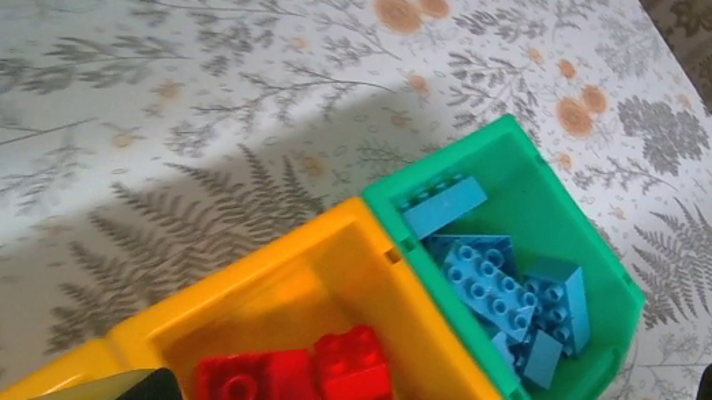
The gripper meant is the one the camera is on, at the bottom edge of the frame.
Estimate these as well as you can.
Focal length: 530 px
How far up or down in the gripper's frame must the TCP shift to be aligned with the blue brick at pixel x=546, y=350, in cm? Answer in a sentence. The up/down offset of the blue brick at pixel x=546, y=350 from the tool axis, in the gripper frame, is 15.3 centimetres down.
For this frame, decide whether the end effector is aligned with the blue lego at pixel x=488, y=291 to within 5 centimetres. no
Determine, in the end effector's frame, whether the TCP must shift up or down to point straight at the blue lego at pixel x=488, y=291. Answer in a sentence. In the gripper's own frame, the vertical direction toward the blue lego at pixel x=488, y=291 is down.
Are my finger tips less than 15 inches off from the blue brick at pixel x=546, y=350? yes
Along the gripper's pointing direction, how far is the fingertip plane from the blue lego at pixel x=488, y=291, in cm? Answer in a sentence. The along-axis distance from the fingertips to the blue lego at pixel x=488, y=291 works out to 18.5 centimetres.
